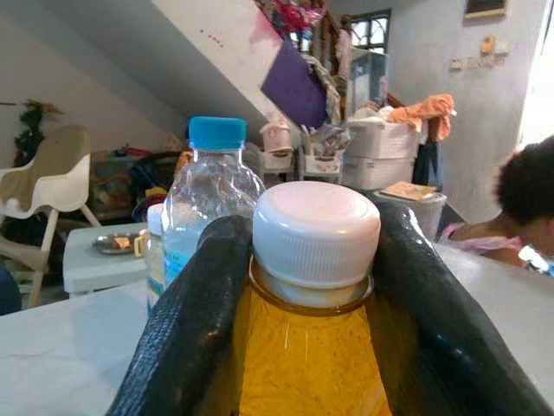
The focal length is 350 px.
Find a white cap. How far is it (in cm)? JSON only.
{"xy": [317, 230], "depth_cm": 6.7}
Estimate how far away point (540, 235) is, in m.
0.830
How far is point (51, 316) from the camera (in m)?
0.362
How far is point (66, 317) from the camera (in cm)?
36.2
